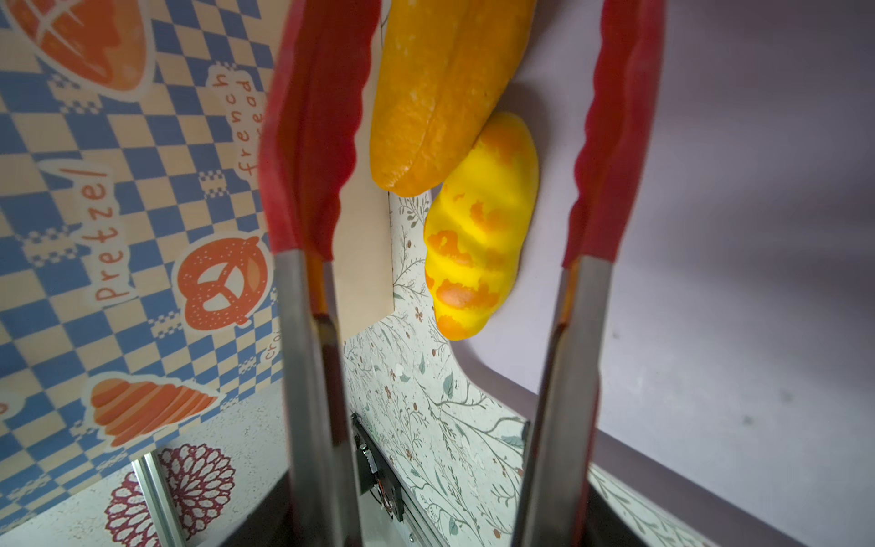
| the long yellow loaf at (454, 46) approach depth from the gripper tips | 2.9 inches |
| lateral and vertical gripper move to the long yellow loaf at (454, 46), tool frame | right: 0.4 inches, then up: 4.1 inches |
